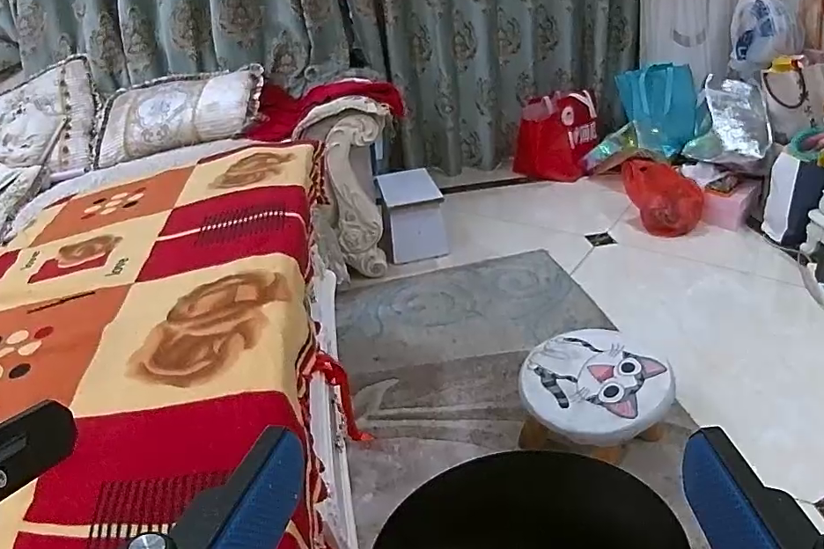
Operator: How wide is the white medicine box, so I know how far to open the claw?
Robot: 0.17m
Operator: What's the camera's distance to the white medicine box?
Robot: 1.59m
